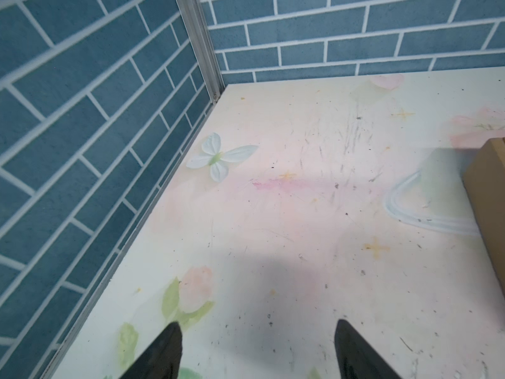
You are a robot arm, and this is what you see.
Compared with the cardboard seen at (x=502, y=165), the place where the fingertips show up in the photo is lower.
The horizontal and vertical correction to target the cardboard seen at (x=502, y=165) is 217 mm right and 36 mm up.
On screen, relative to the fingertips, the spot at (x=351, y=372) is lower.
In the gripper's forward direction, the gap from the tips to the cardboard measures 117 mm.
